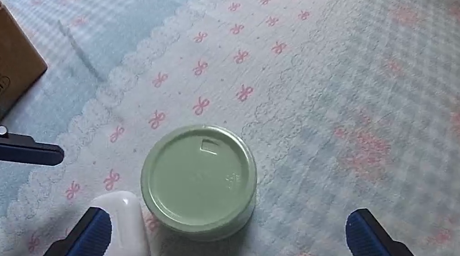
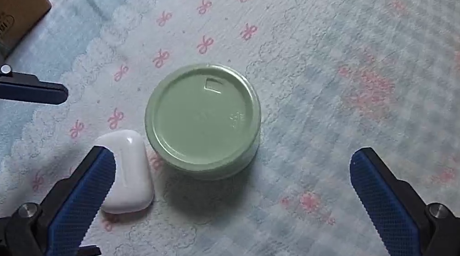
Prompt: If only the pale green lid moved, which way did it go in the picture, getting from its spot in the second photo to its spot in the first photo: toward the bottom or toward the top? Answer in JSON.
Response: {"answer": "toward the bottom"}

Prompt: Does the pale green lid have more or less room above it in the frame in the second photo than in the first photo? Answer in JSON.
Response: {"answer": "less"}

